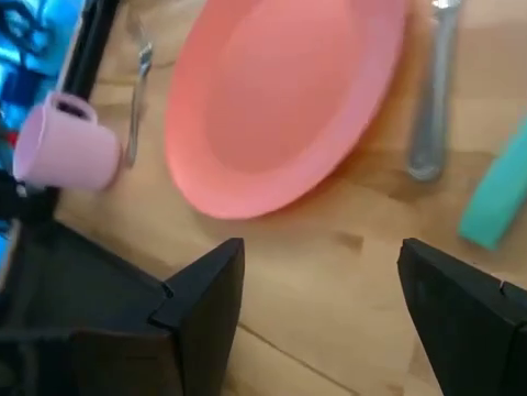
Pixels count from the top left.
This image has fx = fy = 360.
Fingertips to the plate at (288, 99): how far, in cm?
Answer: 20.1 centimetres
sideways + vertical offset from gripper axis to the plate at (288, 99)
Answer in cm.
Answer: 1.7 centimetres left, 2.8 centimetres up
